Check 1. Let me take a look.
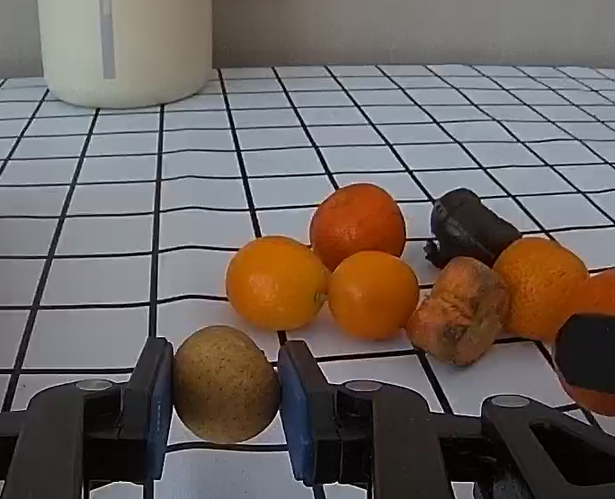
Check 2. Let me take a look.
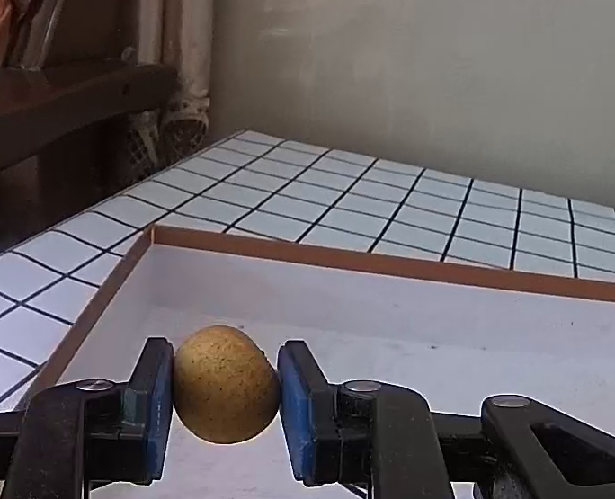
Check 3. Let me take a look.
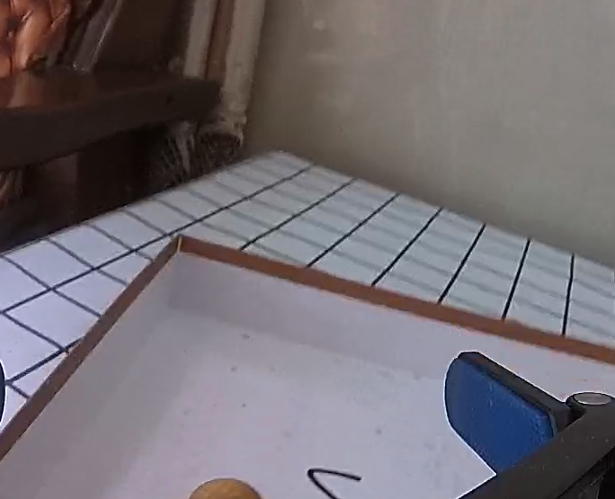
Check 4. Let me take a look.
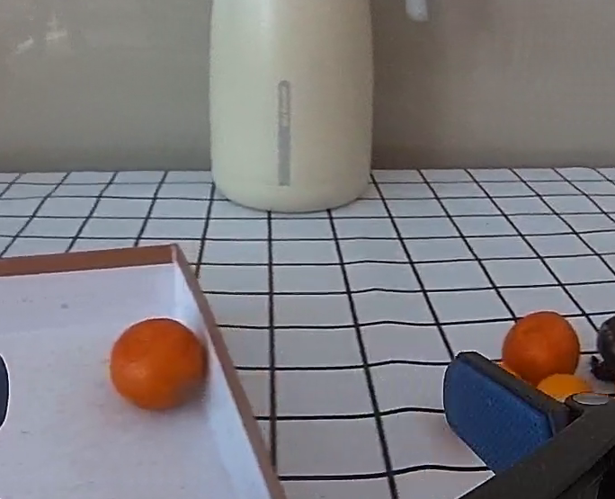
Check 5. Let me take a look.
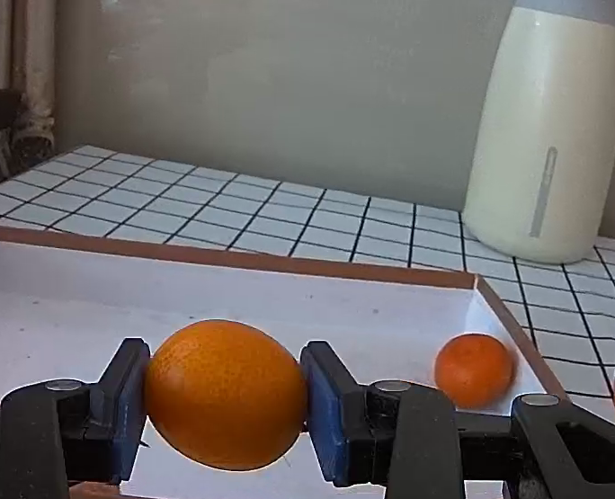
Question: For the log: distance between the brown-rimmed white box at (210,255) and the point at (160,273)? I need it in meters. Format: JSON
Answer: {"result_m": 0.033}

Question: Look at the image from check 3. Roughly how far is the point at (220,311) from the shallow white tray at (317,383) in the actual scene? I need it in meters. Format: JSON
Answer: {"result_m": 0.070}

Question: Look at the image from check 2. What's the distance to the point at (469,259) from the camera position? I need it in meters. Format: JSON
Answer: {"result_m": 0.455}

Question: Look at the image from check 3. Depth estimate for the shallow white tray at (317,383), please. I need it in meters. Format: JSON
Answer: {"result_m": 0.344}

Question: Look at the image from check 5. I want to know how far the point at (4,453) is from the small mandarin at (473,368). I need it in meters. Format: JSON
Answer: {"result_m": 0.298}

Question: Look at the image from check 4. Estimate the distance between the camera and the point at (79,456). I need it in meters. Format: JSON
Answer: {"result_m": 0.261}

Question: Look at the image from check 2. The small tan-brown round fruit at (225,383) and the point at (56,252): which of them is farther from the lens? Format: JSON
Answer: {"result": "point at (56,252)"}

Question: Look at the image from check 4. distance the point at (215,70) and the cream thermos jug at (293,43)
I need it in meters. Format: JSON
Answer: {"result_m": 0.072}

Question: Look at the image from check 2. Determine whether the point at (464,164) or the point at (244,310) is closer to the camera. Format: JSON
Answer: {"result": "point at (244,310)"}

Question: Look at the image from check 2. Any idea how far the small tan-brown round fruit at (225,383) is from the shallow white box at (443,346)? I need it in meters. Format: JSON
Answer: {"result_m": 0.223}

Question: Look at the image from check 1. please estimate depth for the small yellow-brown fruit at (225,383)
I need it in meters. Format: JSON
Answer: {"result_m": 0.137}

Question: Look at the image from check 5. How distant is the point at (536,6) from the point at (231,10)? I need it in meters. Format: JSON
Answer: {"result_m": 0.331}

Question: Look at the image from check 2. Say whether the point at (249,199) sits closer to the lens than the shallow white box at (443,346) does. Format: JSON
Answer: {"result": false}

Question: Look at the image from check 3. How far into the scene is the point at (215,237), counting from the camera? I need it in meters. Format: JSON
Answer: {"result_m": 0.488}

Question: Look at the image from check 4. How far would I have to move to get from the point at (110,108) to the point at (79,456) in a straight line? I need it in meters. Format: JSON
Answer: {"result_m": 0.435}

